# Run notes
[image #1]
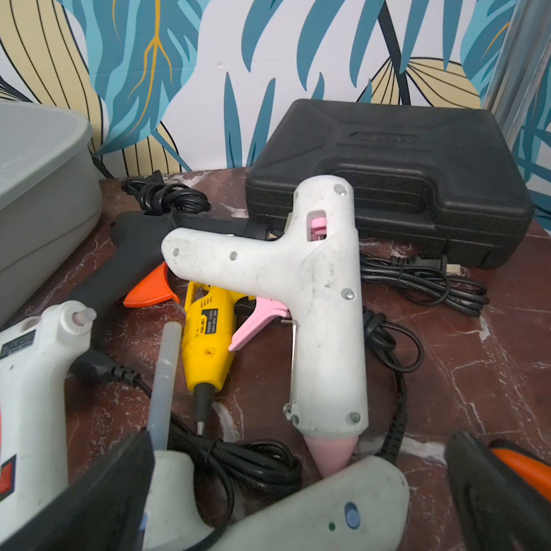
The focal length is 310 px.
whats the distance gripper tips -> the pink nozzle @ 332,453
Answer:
87 millimeters.
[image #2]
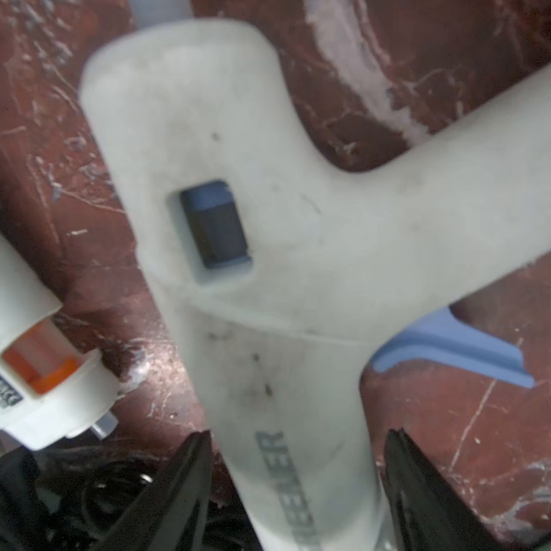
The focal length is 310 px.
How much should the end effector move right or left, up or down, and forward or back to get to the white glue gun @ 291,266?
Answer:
1 millimeter to the left; 62 millimeters up; 9 millimeters back.
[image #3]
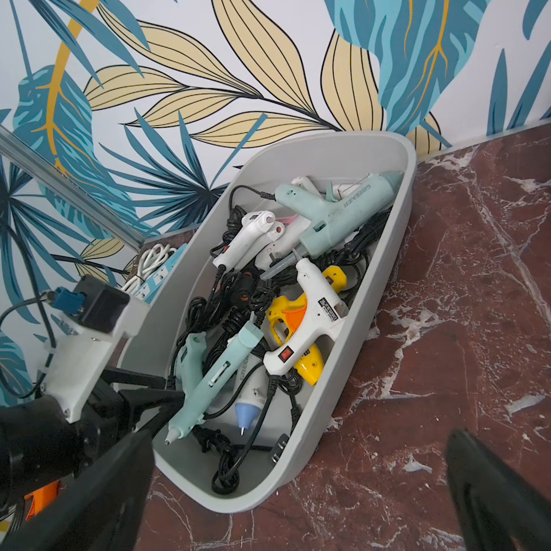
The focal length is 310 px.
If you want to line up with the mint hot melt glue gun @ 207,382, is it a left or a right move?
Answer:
Left.
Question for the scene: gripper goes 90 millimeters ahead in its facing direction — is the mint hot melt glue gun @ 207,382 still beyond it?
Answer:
Yes.
